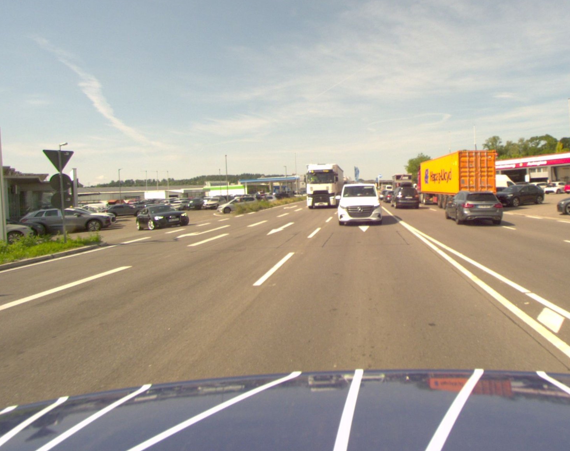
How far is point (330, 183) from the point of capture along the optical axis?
30.0 meters

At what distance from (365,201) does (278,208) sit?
19.5 m

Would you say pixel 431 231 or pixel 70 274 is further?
pixel 431 231

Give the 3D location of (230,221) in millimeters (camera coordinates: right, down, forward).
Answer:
(-3042, -290, 22868)

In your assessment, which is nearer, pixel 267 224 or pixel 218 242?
pixel 218 242

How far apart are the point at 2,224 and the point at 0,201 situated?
0.72 meters

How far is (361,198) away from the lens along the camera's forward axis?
1611cm

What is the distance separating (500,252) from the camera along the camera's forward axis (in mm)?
8317

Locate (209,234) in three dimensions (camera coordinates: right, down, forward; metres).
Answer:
(-2.97, 0.34, 16.26)

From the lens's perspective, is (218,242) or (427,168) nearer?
(218,242)

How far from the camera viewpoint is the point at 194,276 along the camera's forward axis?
810 centimetres

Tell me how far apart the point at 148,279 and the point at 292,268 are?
9.66 ft

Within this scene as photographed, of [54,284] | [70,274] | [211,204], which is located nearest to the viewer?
[54,284]

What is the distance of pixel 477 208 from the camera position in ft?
39.4

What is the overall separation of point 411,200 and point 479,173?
5.88m

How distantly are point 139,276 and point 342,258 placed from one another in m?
4.54

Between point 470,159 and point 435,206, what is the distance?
9.75m

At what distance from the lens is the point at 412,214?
853 inches

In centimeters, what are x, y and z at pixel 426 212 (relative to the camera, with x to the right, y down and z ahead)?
(960, -81, 2249)

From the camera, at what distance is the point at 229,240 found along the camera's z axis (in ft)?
45.2

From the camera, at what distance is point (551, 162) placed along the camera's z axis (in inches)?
1637

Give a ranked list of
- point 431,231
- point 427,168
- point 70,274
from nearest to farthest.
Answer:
point 70,274
point 431,231
point 427,168

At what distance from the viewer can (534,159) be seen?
166ft
